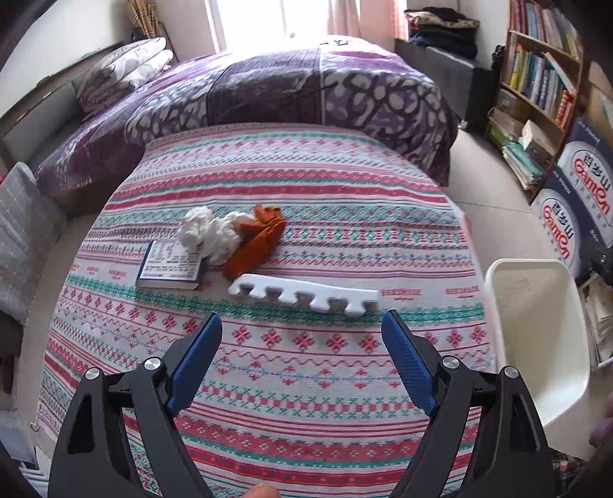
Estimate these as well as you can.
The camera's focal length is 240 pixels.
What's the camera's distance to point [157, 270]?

roughly 9.0in

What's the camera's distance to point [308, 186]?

roughly 11.7in

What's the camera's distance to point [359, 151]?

roughly 13.6in

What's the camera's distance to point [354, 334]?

roughly 7.7in

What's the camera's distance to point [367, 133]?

roughly 17.2in

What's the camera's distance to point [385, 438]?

roughly 5.5in

